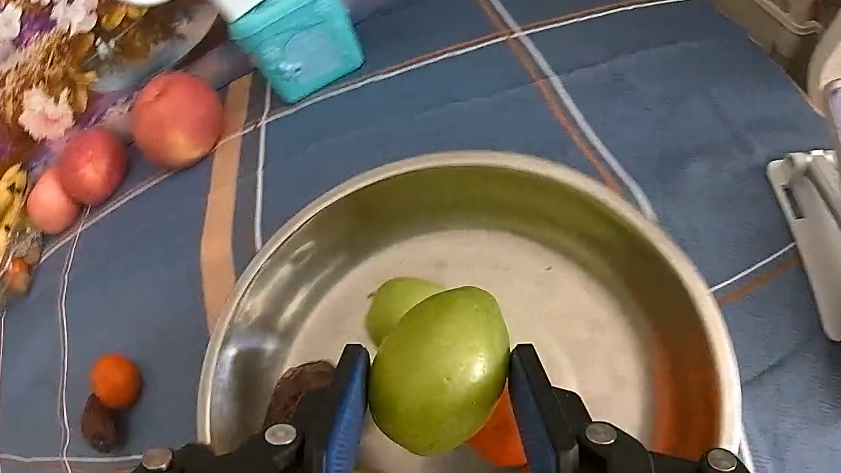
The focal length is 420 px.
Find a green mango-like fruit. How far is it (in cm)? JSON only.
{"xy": [441, 369], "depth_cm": 10.5}
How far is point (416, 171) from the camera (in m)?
0.197
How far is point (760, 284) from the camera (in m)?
0.162
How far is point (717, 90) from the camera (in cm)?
21.5
